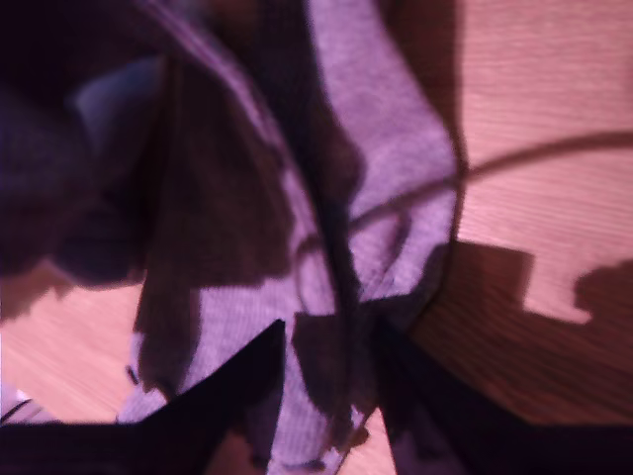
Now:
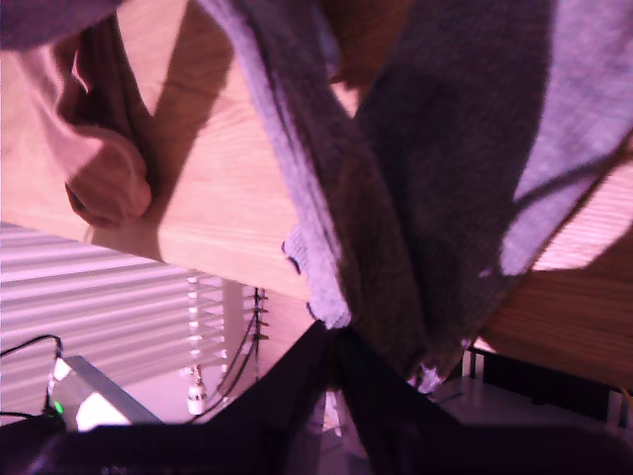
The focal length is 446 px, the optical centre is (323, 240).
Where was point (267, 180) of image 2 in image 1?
[72, 322]
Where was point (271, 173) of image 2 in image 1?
[77, 318]
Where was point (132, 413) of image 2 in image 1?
out of view
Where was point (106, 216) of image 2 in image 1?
out of view
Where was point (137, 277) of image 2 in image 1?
out of view
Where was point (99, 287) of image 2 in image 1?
out of view
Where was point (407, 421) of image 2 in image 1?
on the gripper
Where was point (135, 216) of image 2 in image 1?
out of view
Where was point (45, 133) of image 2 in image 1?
out of view
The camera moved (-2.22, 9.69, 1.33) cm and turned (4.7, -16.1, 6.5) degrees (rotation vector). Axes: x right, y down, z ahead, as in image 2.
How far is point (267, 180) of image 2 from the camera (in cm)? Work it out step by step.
In image 1: (72, 322)
Lens distortion: small
With the camera's turn undone = (72, 322) rotated by (-4.7, 16.1, -6.5) degrees = (226, 369)
Shift in y = 369 - 180 = 189 px
Pixels from centre = 369 - 240 = 129 px
Depth = (focal length · move down - pixels from centre · move ahead) / shift = (446 · 9.69 - 129 · 1.33) / 189 = (4321.74 - 171.57) / 189 = 4150.17 / 189 = 22.0 cm
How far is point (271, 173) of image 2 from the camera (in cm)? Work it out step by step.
In image 1: (77, 318)
Lens distortion: small
With the camera's turn undone = (77, 318) rotated by (-4.7, 16.1, -6.5) degrees = (230, 365)
Shift in y = 365 - 173 = 192 px
Pixels from centre = 365 - 240 = 125 px
Depth = (focal length · move down - pixels from centre · move ahead) / shift = (446 · 9.69 - 125 · 1.33) / 192 = (4321.74 - 166.25) / 192 = 4155.49 / 192 = 21.6 cm
